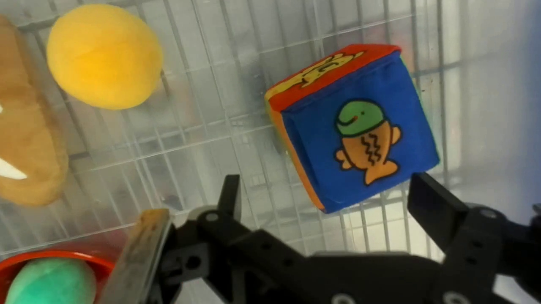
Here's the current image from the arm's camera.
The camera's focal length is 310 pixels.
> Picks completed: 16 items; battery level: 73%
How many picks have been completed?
16 items
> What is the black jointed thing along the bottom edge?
A robot gripper
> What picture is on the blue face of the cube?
It shows an orange fish with a green head and dark zigzag lines on its body.
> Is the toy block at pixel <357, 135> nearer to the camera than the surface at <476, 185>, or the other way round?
The toy block at pixel <357, 135>.
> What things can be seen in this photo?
There is a soft toy cube, a yellow rounded object, a brown item, a green object in a red bowl-like container, a wire grid and a black gripper.
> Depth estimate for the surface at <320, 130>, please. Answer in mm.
165 mm.
